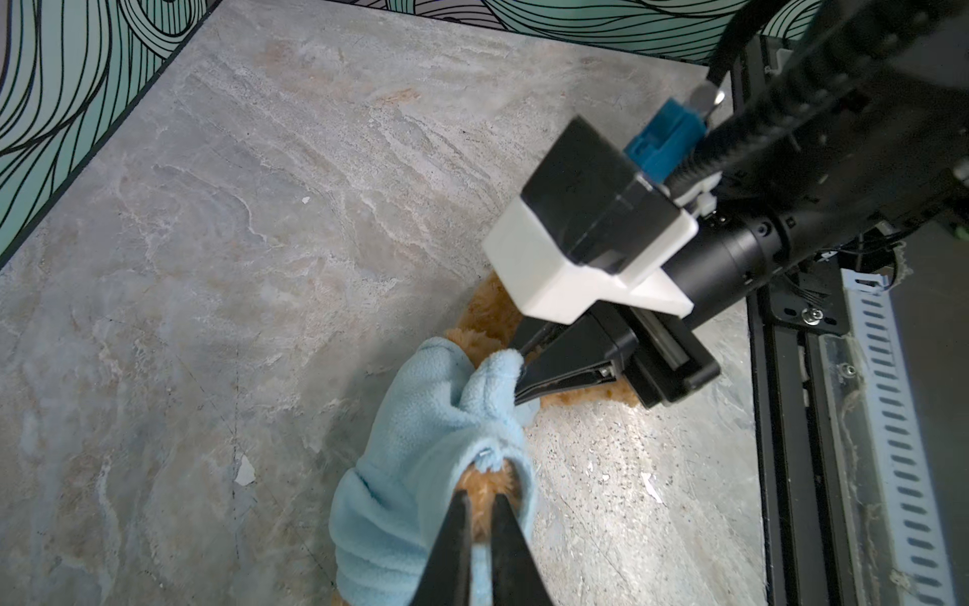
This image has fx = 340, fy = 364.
**Project the fingertip-to-light-blue garment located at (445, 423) vector onto the approach axis: how long is it (metres)? Roughly is fine.**
about 0.06 metres

**does the gripper's pointing line pass within 0.05 metres of the light-blue garment**
yes

